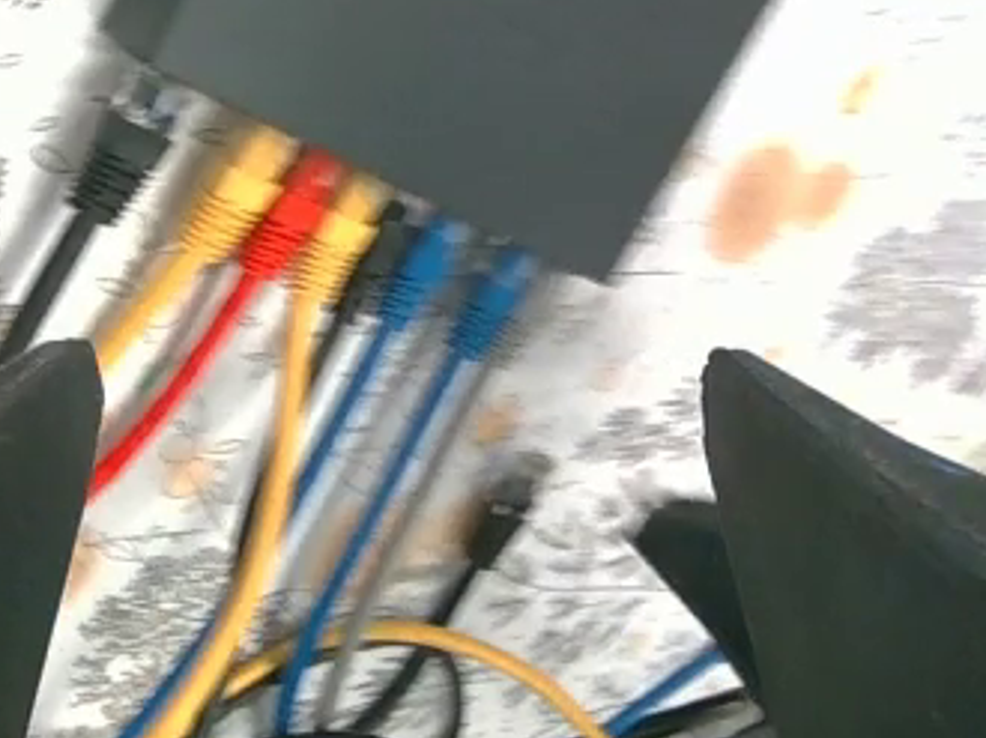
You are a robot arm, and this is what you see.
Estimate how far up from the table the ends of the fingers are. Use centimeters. 12.0
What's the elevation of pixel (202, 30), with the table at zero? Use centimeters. 2.5
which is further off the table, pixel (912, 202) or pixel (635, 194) pixel (635, 194)
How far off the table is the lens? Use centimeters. 22.1
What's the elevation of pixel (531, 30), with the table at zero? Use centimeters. 2.5
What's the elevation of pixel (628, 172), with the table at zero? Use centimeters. 2.6
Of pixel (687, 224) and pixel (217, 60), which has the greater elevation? pixel (217, 60)
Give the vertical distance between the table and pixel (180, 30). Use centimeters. 2.5
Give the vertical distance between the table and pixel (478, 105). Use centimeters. 2.6
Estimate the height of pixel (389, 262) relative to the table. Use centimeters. 1.6
